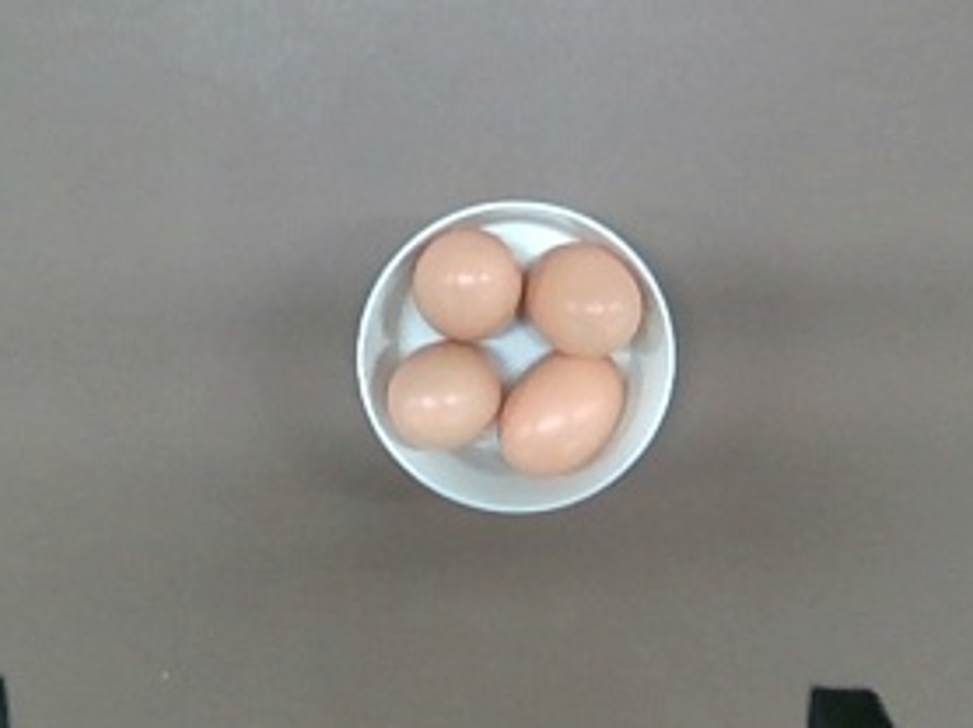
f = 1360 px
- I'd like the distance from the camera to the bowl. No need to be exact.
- Around 52 cm
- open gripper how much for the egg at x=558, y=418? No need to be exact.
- Around 5 cm
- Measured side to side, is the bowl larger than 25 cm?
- No
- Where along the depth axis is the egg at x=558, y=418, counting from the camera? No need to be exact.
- Around 51 cm
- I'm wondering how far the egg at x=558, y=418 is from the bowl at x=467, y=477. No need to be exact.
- Around 4 cm
